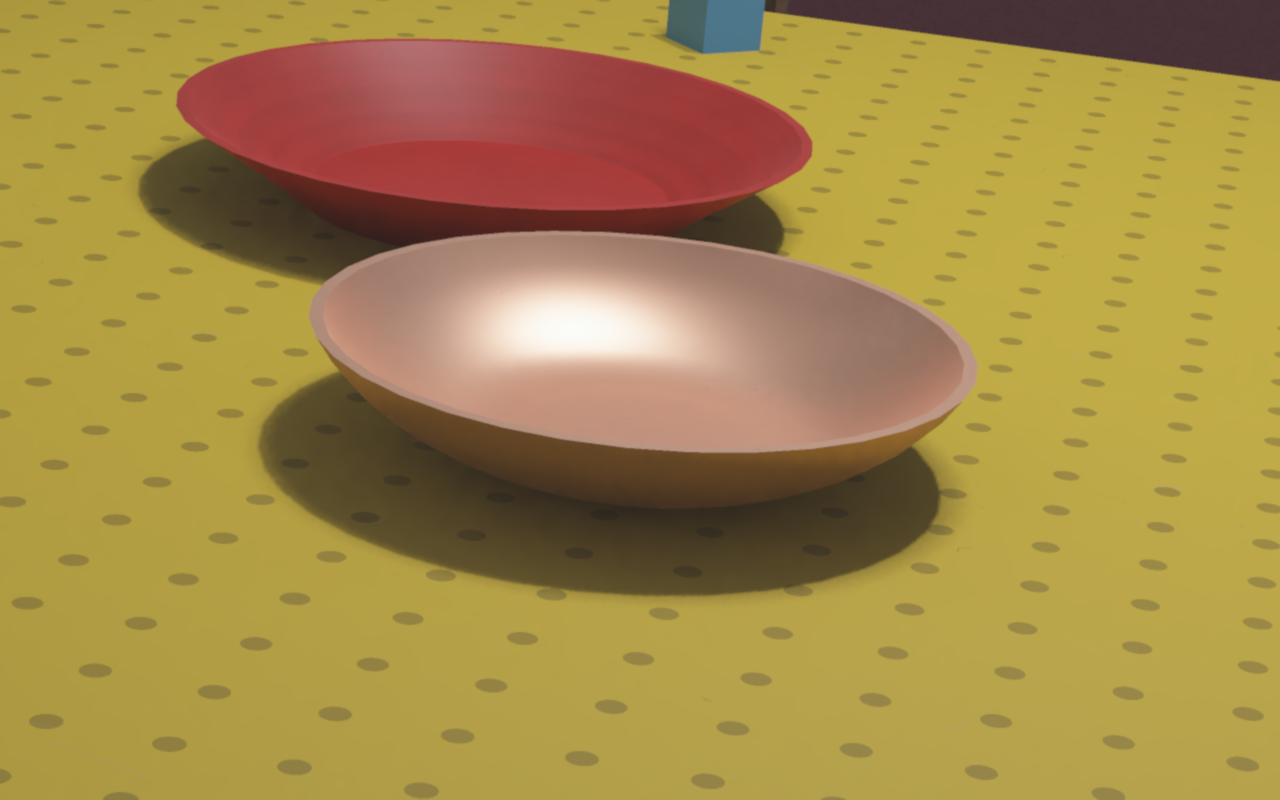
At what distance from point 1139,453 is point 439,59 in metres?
0.295

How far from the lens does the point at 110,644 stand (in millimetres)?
590

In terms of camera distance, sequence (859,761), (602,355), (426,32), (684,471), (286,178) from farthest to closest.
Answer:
(426,32) → (286,178) → (602,355) → (684,471) → (859,761)

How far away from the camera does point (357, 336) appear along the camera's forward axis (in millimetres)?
708

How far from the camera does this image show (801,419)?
0.725 m

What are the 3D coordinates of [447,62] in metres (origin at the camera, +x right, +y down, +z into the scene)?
(-0.057, -0.100, 0.945)

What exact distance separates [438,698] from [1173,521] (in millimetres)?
195

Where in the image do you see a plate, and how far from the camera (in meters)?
[490, 137], 0.928 meters

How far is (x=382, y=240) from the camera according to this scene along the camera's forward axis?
2.745 ft

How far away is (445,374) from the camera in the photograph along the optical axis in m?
0.725

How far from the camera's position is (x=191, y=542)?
638mm

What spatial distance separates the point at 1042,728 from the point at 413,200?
266mm

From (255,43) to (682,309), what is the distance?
315mm

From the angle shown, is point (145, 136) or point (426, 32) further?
point (426, 32)

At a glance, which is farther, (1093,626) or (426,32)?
(426,32)

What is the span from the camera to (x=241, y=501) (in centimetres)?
66.1

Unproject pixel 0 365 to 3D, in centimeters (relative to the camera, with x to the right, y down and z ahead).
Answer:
(-14.5, -0.8, 72.5)

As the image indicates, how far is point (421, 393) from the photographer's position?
2.332ft
